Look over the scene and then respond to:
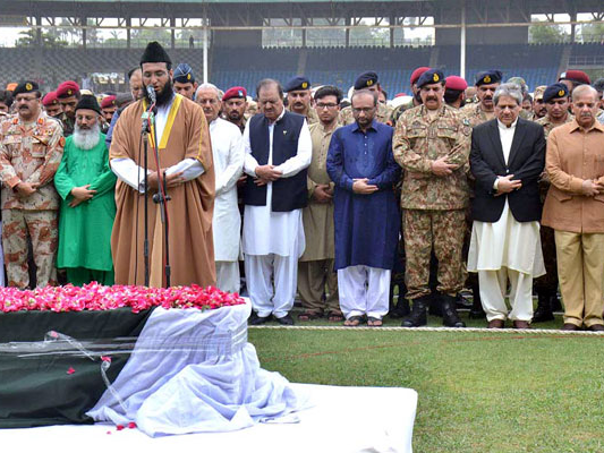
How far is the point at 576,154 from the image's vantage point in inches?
284

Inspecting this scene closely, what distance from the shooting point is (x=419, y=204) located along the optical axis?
7.50 meters

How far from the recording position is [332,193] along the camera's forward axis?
26.4 feet

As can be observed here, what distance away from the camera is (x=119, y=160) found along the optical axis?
612 cm

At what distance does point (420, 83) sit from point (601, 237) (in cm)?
184

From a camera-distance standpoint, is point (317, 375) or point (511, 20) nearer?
point (317, 375)

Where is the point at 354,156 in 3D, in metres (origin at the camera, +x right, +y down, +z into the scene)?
(0.42, -0.57, 7.65)

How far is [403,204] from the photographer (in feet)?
24.9

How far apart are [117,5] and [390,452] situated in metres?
32.1

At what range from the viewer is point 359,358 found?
6213 millimetres

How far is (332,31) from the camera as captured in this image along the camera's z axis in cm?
3585

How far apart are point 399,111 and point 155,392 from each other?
18.1ft

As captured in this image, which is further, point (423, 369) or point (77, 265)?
point (77, 265)

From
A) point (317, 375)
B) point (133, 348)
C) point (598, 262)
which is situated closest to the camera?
point (133, 348)

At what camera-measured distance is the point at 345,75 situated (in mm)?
34387

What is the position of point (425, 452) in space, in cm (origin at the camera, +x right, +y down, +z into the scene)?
(56, 102, 425)

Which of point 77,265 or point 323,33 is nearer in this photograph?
point 77,265

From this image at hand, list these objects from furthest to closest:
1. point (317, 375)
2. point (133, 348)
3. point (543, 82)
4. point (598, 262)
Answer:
1. point (543, 82)
2. point (598, 262)
3. point (317, 375)
4. point (133, 348)

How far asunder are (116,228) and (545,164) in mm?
3367

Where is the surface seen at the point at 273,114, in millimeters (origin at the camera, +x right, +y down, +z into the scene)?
(-238, -938, 7899)

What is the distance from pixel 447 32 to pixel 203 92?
1140 inches

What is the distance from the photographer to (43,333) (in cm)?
439

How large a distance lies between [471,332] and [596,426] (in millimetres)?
2593
